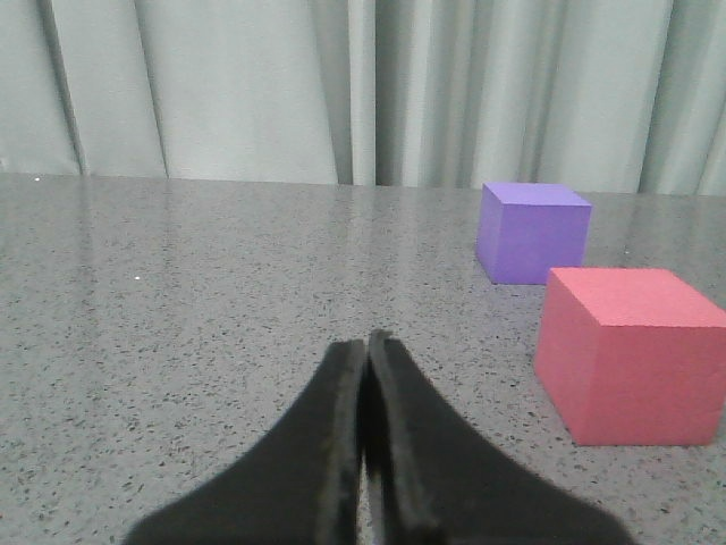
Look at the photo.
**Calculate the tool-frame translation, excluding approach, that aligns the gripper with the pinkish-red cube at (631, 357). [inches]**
4 in to the right / 2 in down

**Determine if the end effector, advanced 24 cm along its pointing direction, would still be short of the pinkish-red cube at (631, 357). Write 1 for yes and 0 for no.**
0

